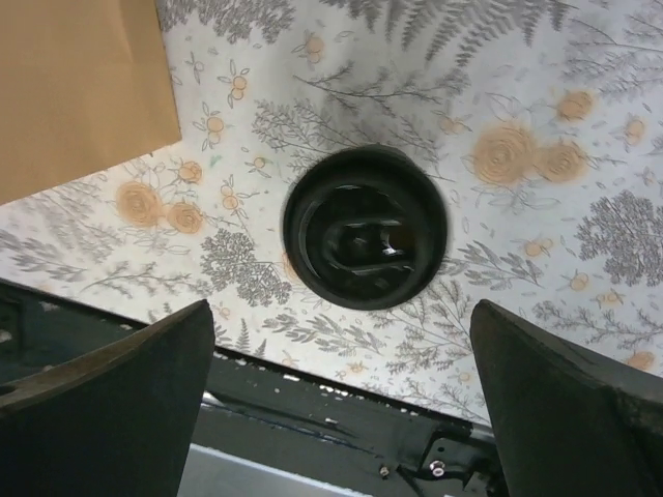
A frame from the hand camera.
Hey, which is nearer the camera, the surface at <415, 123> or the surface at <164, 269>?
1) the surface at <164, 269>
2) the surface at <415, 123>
2
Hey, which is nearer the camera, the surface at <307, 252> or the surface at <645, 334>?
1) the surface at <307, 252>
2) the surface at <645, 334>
1
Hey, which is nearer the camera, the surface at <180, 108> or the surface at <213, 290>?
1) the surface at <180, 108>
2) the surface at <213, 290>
1
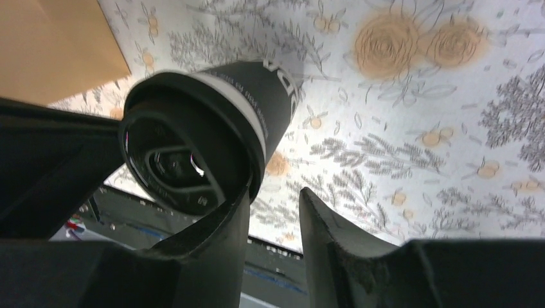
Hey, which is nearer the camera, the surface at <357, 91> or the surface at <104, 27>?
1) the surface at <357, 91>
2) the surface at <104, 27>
1
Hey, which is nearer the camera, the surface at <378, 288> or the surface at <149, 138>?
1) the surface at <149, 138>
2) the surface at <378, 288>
2
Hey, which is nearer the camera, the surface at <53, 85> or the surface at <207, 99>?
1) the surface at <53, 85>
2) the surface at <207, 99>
2
